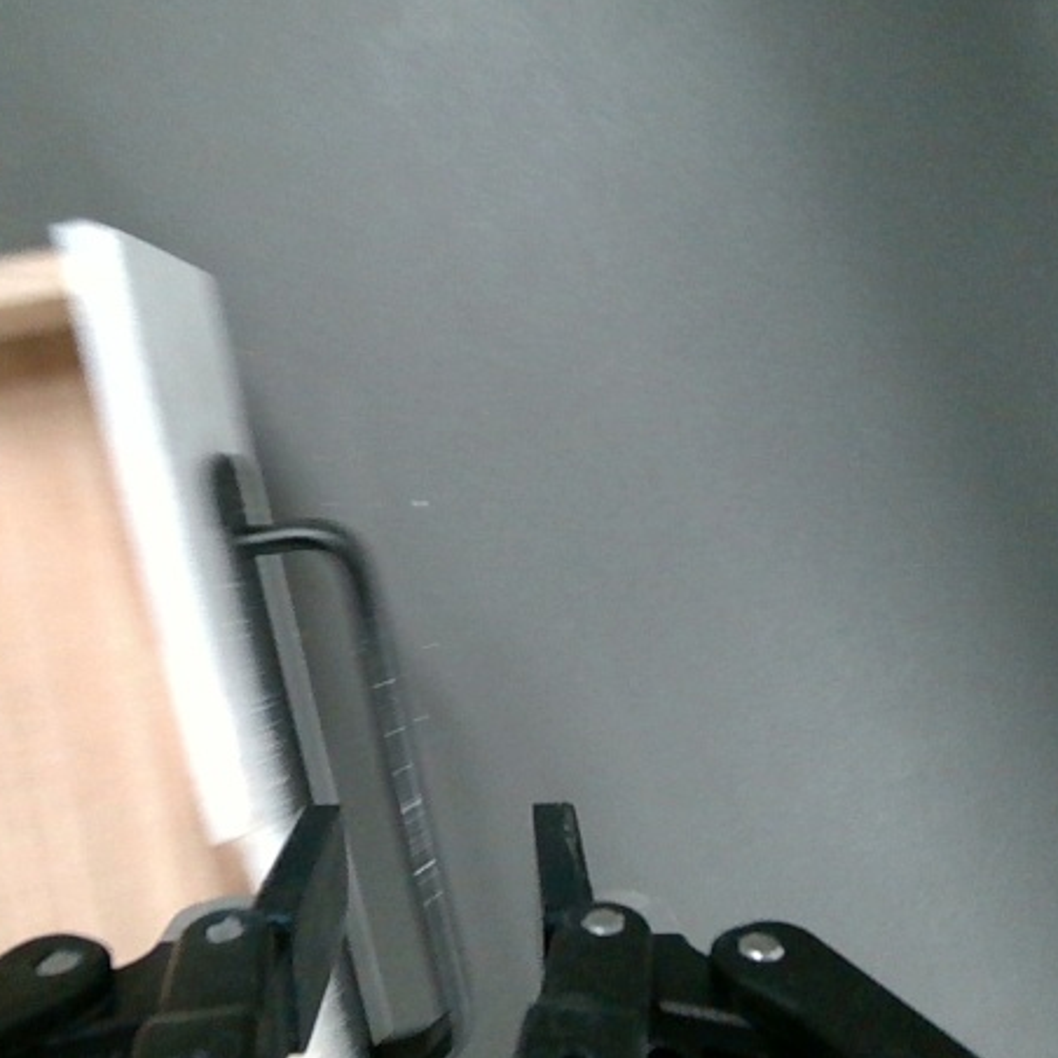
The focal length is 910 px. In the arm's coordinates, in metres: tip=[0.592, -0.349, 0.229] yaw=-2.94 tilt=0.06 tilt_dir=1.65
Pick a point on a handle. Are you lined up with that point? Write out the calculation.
Handle: at (408, 1052)
Going straight down, the gripper lands at: (477, 614)
Error right in the image ≈ -0.015 m
Error up in the image ≈ -0.083 m
Image right, in the arm's axes = (cos(yaw), sin(yaw)) = (cos(-2.94), sin(-2.94)) = (-0.980, -0.200)
Image up, in the arm's axes = (-sin(yaw), cos(yaw)) = (0.200, -0.980)
Move = error right × image right + error up × image up = -0.015 × (-0.980, -0.200) + (-0.083) × (0.200, -0.980) = (-0.002, 0.084) m
New position = tip + move = (0.592, -0.349) + (-0.002, 0.084) = (0.590, -0.265) m
Distance to move = √((-0.002)² + 0.084²) = 0.084 m
Lined up (within 0.02 m)? 0.084 ≥ 0.02, so no
